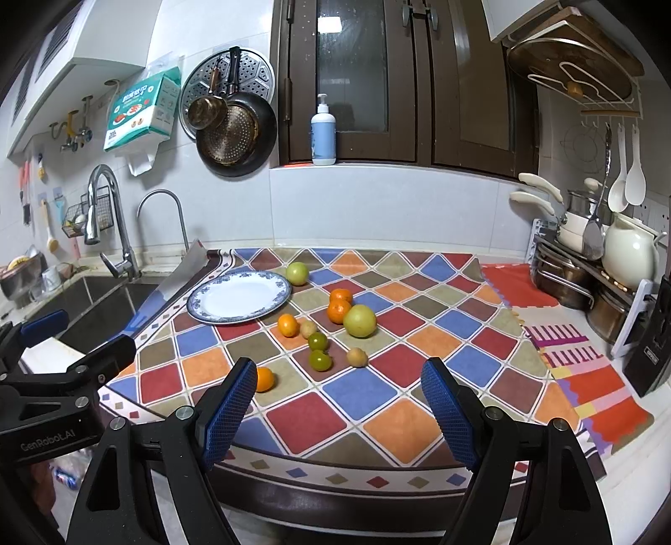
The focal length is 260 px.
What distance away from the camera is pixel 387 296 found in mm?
505

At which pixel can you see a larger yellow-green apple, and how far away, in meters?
(360, 321), 0.374 meters

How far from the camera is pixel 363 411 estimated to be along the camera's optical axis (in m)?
0.271

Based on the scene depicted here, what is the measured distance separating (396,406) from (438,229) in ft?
1.572

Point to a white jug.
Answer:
(629, 250)

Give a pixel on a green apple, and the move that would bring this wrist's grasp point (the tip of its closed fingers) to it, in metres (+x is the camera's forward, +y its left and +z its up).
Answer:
(297,273), offset (0.402, 0.088, 0.069)

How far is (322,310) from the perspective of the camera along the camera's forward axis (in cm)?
46.3

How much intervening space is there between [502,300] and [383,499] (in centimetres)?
47.5

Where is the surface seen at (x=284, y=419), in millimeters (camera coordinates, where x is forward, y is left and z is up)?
(257, 61, -146)

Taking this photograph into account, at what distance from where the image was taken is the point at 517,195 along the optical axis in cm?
51.2

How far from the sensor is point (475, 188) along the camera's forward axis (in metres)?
0.550

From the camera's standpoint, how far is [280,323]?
391mm

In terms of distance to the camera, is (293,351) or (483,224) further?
(483,224)

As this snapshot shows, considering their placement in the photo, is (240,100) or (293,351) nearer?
(293,351)

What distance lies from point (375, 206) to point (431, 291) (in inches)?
9.73

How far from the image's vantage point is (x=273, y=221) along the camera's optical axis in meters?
0.640

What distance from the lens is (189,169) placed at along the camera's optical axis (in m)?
0.579

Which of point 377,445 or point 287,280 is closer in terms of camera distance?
point 377,445

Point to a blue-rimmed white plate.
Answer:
(201, 312)

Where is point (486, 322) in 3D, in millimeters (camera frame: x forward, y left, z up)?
(415, -269, -61)
